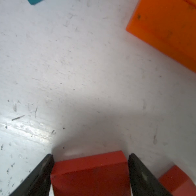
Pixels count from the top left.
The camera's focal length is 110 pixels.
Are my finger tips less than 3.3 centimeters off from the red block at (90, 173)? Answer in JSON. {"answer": true}
